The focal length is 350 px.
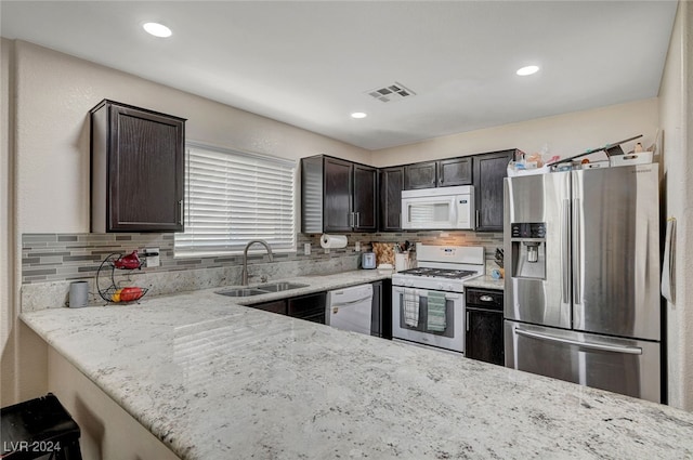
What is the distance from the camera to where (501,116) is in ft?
11.1

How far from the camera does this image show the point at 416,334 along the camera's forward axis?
3514 millimetres

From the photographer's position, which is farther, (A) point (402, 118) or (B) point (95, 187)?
(A) point (402, 118)

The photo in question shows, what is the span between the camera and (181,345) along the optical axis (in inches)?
55.4

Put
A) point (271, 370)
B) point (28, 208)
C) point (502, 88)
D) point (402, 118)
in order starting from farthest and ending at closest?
point (402, 118), point (502, 88), point (28, 208), point (271, 370)

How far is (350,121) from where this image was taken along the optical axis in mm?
3547

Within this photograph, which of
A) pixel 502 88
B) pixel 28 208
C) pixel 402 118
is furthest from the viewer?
pixel 402 118

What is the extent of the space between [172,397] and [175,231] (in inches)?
66.9

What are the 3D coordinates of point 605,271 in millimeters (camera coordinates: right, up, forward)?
(1753, -278, 2342)

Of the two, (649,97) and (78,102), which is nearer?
(78,102)

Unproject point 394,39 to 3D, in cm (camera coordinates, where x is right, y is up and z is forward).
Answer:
(28, 112, 204)

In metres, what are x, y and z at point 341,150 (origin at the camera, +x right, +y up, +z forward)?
(-0.06, 0.99, 4.36)

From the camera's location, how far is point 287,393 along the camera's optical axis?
0.98 meters

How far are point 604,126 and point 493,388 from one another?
3133 millimetres

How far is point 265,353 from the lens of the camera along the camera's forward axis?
131cm

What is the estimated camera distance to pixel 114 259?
7.75 ft

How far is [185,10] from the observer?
5.78ft

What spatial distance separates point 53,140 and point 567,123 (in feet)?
13.4

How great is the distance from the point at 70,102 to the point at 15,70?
0.28 meters

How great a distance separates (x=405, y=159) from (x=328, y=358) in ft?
11.9

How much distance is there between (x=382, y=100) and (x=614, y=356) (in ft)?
8.33

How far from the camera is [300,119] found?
347 cm
